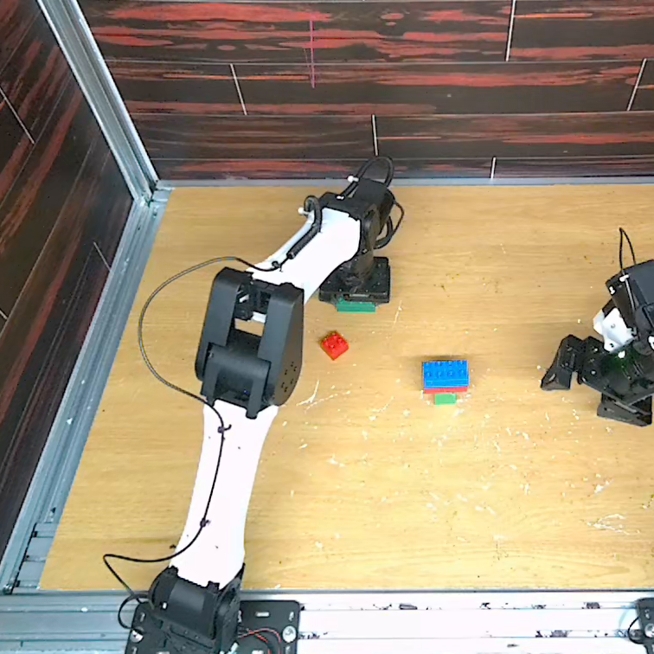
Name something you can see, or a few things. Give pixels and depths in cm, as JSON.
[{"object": "small red 2x2 lego brick", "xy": [331, 343], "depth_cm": 98.5}, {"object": "blue 2x4 lego brick", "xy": [438, 374], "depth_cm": 89.0}]
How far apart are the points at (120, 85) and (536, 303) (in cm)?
80.0
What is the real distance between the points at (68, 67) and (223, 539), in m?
0.78
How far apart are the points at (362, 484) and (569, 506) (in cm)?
28.1
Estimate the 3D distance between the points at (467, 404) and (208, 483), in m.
0.41
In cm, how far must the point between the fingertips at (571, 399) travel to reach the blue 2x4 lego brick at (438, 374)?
18.3
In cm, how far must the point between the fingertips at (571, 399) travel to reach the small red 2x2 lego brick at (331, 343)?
37.0
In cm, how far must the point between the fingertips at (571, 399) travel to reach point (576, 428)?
9.3
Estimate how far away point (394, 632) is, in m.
0.77
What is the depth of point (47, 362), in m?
0.95
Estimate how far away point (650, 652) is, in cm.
73.5
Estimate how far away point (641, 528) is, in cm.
83.5
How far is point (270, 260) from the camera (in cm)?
67.8
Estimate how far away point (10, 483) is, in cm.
86.6
